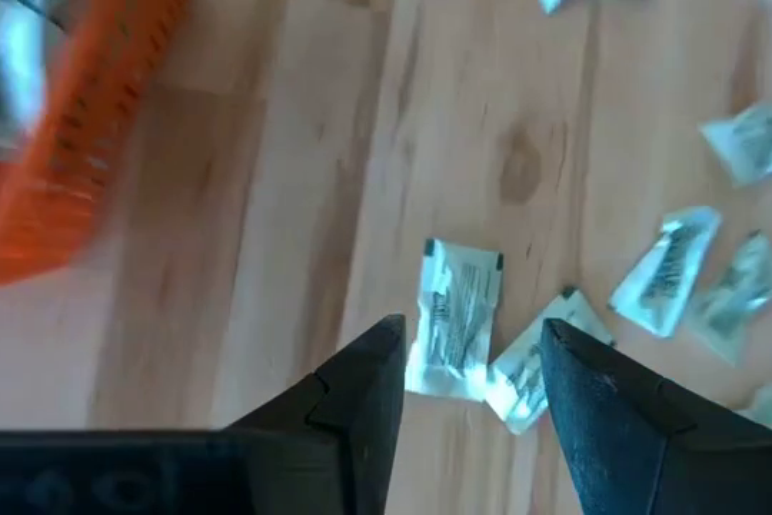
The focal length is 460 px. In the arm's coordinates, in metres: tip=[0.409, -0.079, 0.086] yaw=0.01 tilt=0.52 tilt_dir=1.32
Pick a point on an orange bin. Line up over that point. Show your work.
Orange bin: at (39, 192)
Where the gripper would land: (435, 339)
Gap right in the image ≈ -0.122 m
Gap up in the image ≈ 0.043 m
Image right, in the arm's axes = (cos(yaw), sin(yaw)) = (cos(0.01), sin(0.01)) = (1.000, 0.010)
Image up, in the arm's axes = (-sin(yaw), cos(yaw)) = (-0.010, 1.000)
Move = gap right × image right + gap up × image up = -0.122 × (1.000, 0.010) + 0.043 × (-0.010, 1.000) = (-0.122, 0.042) m
Goal = tip + move = (0.409, -0.079) + (-0.122, 0.042) = (0.287, -0.037) m
Distance to move = √((-0.122)² + 0.042²) = 0.129 m
Lined up to begin with (within 0.02 m)? 0.129 ≥ 0.02, so no
